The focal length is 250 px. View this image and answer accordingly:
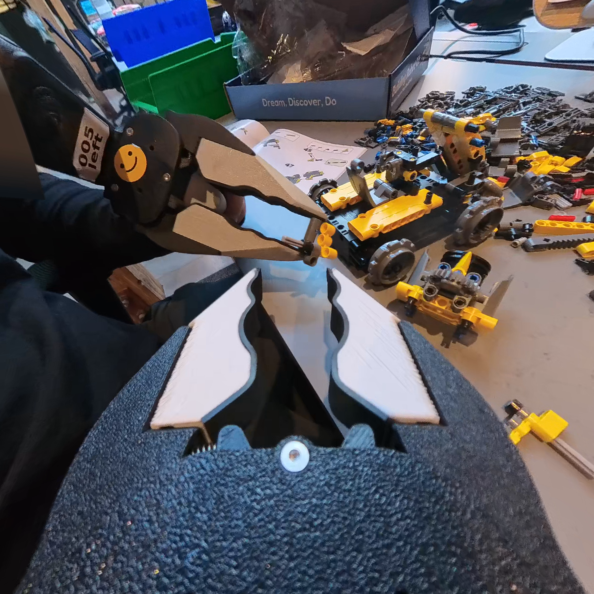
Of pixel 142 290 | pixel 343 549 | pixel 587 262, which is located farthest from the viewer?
pixel 142 290

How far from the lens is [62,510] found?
0.047 meters

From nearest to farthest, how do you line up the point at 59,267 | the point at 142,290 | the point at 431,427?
the point at 431,427, the point at 59,267, the point at 142,290

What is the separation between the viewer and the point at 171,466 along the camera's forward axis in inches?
1.96

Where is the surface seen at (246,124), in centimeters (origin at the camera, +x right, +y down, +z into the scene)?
(-8.6, -29.0, 41.9)

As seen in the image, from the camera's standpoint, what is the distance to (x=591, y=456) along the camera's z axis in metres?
0.121

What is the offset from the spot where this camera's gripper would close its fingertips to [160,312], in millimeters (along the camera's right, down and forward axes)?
(-210, 38, 231)

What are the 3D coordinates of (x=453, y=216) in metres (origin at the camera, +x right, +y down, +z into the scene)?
(0.129, -0.066, 0.206)

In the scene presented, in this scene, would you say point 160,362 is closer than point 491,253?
Yes

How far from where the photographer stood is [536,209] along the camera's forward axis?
0.222 meters

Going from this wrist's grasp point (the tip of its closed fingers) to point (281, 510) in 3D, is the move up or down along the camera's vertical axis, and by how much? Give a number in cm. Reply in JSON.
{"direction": "down", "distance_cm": 5.2}

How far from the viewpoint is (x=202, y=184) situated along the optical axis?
19.6cm

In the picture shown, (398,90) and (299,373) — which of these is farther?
(398,90)

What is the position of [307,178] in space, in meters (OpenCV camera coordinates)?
(0.014, -0.156, 0.329)

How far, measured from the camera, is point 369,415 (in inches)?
2.57

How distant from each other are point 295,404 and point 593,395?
0.166 metres

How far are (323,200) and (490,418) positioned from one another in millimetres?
205

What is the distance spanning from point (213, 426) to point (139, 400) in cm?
2.2

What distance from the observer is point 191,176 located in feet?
0.622

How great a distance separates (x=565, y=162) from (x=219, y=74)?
1.951 feet

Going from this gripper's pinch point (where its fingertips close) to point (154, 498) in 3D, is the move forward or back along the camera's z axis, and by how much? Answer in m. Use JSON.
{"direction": "back", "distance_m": 0.107}

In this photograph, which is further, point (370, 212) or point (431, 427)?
point (370, 212)

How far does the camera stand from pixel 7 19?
328.2cm

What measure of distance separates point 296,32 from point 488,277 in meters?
0.513

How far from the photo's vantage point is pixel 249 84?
465 millimetres

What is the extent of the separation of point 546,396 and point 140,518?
0.630 feet

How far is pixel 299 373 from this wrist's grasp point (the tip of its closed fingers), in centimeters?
7.6
